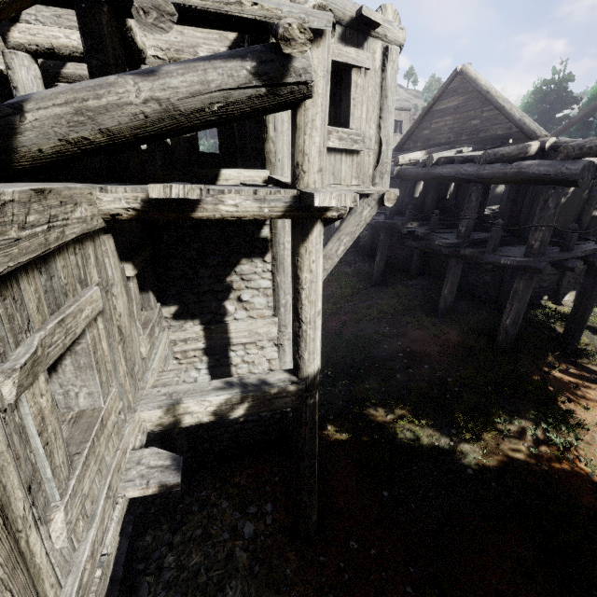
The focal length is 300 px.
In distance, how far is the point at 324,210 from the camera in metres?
3.62

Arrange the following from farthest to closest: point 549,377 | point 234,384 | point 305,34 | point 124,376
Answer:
point 549,377 → point 234,384 → point 124,376 → point 305,34

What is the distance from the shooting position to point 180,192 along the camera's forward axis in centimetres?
280

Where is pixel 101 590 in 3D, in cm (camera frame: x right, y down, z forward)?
(-160, 237, 241)

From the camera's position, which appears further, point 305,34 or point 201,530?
point 201,530

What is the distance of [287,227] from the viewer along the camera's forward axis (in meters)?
5.82

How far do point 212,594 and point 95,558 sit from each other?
13.6 feet

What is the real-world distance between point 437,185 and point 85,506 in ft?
49.8

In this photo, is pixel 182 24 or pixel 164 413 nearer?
pixel 164 413

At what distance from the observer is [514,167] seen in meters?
8.20

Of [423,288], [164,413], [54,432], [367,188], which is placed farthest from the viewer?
[423,288]

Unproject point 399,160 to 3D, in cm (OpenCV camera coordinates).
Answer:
(428, -582, 1262)

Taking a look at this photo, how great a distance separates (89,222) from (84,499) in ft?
7.67

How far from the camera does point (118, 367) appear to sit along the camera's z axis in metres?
3.39

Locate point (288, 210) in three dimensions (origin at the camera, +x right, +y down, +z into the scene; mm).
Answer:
(-115, -1034, 3500)

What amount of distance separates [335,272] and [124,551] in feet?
43.3

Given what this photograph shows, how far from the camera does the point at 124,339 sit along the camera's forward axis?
3.58 m

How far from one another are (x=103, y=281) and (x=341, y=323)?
9.37 metres

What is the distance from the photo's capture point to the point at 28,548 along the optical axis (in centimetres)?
180

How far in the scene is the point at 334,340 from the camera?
10727mm

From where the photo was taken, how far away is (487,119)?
11.4 metres

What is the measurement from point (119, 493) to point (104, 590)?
744mm

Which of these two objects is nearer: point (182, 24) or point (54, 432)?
point (54, 432)
